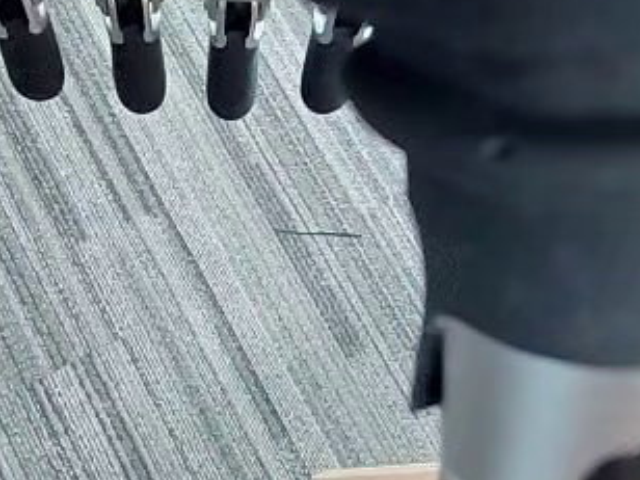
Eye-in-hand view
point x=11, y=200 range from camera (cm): 50.0
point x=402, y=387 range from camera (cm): 66.9
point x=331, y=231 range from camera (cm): 69.3
